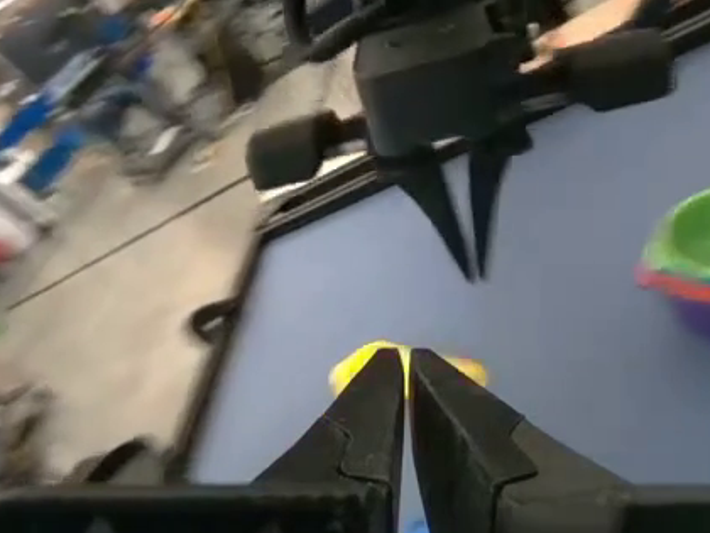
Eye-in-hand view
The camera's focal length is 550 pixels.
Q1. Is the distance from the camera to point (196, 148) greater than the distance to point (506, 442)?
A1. Yes.

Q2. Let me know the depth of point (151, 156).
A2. Around 5.02 meters.

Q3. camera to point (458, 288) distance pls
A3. Around 0.50 meters.

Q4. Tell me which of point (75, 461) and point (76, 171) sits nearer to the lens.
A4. Point (75, 461).

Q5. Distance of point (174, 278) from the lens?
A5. Around 3.29 meters.

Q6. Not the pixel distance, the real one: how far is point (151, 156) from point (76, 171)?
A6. Around 1.40 meters.

